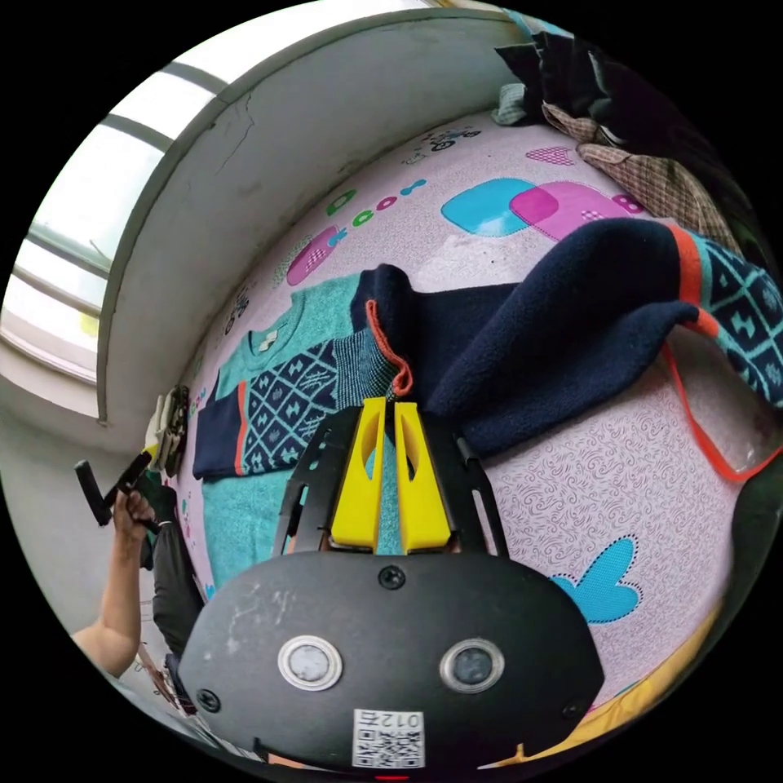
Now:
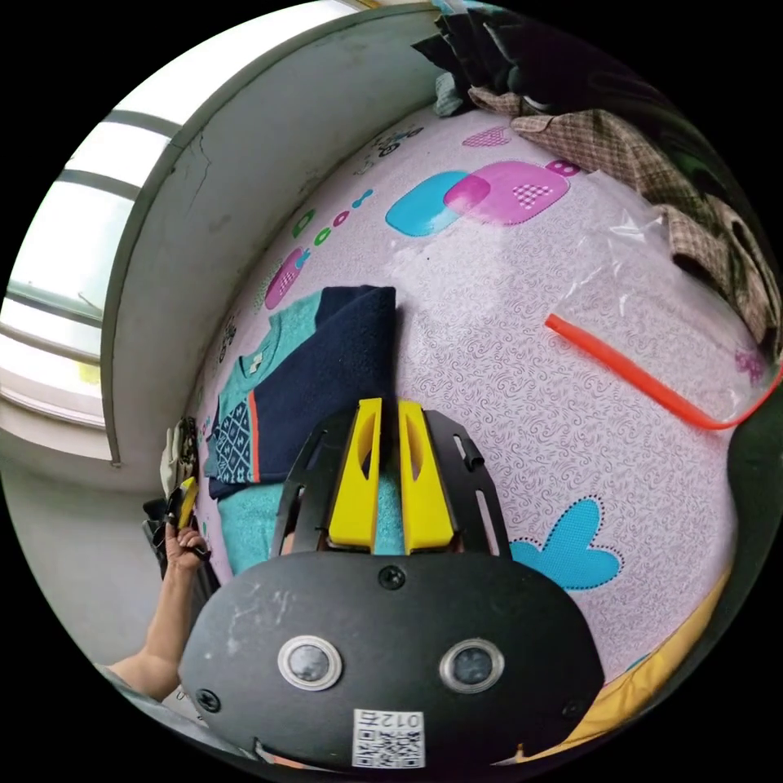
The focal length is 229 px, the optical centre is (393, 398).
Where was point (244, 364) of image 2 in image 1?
[253, 340]
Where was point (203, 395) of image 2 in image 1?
[202, 366]
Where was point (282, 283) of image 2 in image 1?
[310, 260]
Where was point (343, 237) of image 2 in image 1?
[389, 222]
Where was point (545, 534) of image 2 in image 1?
[582, 571]
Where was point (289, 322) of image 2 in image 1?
[314, 303]
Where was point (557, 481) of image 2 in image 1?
[604, 519]
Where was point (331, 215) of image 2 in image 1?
[374, 199]
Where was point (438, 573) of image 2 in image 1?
on the gripper
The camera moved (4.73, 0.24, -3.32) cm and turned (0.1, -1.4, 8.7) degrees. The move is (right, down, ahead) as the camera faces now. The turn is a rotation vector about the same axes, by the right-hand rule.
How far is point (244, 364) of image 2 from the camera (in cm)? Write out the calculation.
Match in image 1: (253, 340)
Lens distortion: too large to triangulate
Estimated depth: about 47.3 cm
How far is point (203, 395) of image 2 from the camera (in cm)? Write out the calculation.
Match in image 1: (202, 366)
Lens distortion: too large to triangulate
Estimated depth: about 74.0 cm
